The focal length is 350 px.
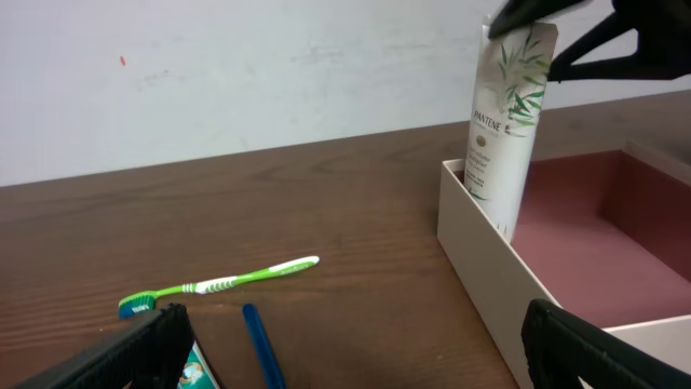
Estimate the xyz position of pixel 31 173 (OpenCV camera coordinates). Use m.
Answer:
(-0.512, -0.036, 0.560)

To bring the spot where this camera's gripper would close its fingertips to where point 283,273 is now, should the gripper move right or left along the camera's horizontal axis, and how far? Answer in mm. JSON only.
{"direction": "left", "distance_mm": 63}

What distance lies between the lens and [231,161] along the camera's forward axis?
0.577 meters

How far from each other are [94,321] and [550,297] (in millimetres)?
364

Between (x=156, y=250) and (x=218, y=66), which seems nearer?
(x=156, y=250)

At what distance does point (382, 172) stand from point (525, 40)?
0.984 feet

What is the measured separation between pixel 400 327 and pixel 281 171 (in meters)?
0.322

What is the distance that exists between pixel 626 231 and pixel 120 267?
20.84 inches

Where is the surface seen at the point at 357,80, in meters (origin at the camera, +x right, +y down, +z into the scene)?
(0.015, -0.189, 0.576)

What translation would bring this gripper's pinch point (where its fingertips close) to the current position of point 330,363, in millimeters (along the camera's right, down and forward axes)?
(-12, 93, 168)

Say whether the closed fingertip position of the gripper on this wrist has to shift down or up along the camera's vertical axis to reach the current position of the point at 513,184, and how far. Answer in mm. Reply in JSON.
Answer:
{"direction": "up", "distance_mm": 43}

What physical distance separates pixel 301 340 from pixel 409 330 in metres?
0.088

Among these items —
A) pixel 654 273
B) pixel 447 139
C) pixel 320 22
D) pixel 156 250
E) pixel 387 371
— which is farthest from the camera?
pixel 447 139

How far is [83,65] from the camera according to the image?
0.496 m

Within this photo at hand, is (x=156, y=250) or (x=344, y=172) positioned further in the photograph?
(x=344, y=172)

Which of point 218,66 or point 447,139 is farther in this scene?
point 447,139

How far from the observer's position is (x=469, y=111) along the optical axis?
640 mm

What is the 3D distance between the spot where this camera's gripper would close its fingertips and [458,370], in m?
0.198

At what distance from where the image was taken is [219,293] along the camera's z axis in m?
0.331

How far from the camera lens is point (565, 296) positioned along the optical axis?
0.297 m

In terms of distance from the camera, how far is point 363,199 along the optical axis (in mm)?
451

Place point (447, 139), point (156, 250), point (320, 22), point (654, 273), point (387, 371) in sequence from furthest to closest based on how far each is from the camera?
point (447, 139)
point (320, 22)
point (156, 250)
point (654, 273)
point (387, 371)

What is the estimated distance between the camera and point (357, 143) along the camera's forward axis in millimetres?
600

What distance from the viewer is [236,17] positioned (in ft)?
1.642

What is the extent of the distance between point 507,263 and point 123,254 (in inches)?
15.47

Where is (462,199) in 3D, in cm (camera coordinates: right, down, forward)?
(9.3, 0.3, 28.7)

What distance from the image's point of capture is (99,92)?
0.518m
